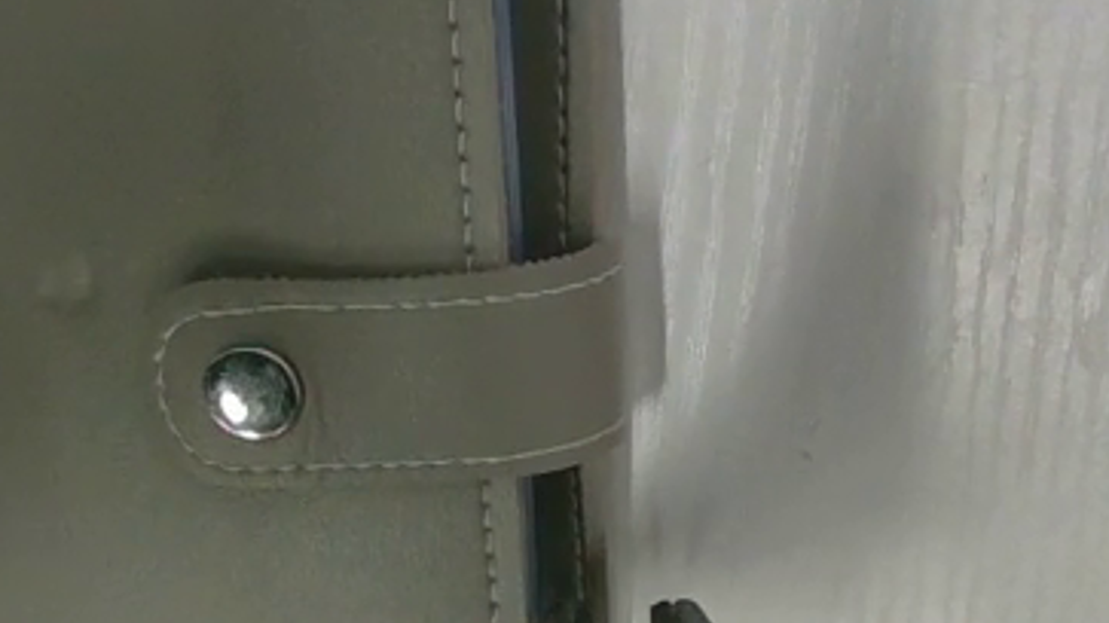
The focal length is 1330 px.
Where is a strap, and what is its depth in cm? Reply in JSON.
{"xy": [453, 364], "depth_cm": 13.0}
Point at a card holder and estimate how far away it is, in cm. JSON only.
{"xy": [255, 361], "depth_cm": 13.0}
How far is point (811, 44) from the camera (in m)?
0.136
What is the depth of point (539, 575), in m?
0.144
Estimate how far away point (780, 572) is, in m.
0.158
